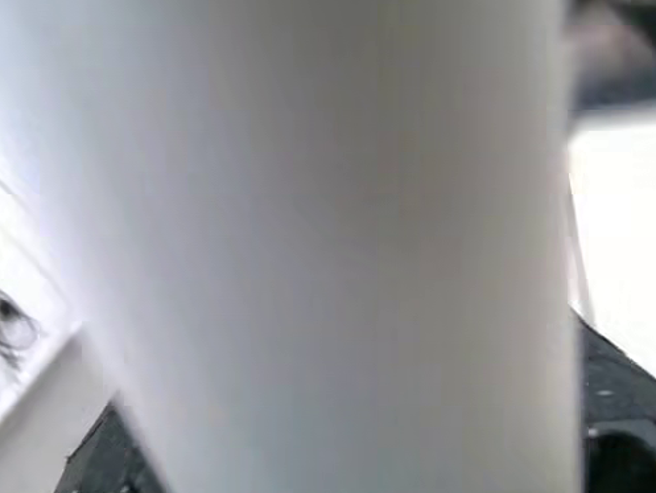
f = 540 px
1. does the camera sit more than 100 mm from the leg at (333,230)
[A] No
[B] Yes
[A] No
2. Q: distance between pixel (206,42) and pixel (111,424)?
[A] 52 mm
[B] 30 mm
[A] 52 mm
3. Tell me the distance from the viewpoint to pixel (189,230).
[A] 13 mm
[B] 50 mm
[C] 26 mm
[B] 50 mm
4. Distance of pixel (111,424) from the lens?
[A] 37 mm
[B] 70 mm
[B] 70 mm
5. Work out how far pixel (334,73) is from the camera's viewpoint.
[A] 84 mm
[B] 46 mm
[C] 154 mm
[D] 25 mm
[B] 46 mm
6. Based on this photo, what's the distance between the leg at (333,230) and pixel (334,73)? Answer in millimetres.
14 mm
